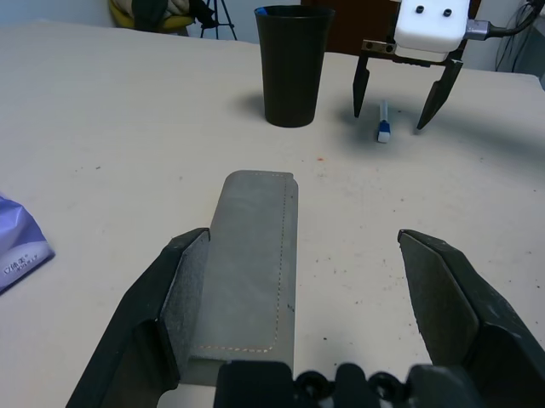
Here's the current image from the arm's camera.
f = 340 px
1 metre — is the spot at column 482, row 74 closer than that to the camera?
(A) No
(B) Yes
B

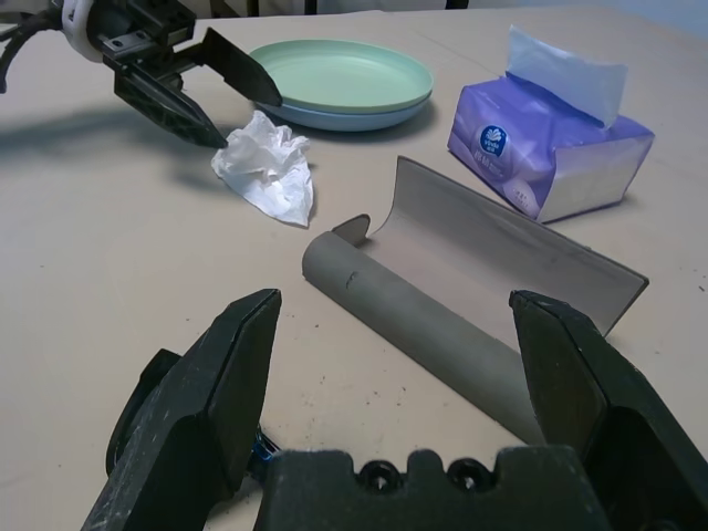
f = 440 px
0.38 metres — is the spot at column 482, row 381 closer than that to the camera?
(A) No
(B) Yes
B

